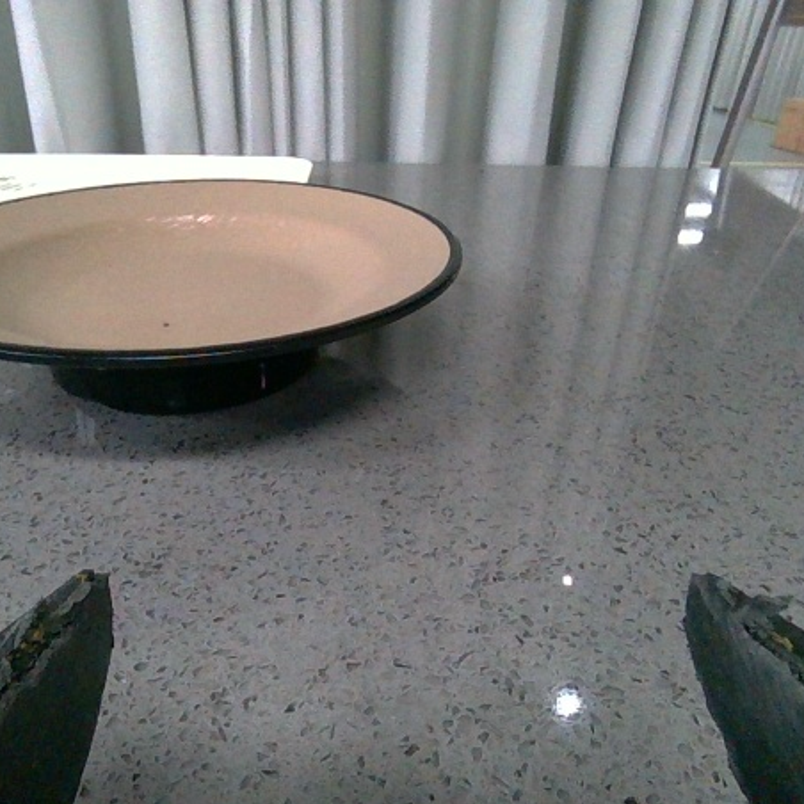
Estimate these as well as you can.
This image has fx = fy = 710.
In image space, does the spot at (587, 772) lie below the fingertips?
yes
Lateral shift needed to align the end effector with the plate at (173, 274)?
left: 8.1 centimetres
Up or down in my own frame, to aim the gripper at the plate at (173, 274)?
down
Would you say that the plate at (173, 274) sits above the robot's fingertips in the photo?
yes
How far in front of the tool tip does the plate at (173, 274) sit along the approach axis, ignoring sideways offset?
about 25.1 centimetres
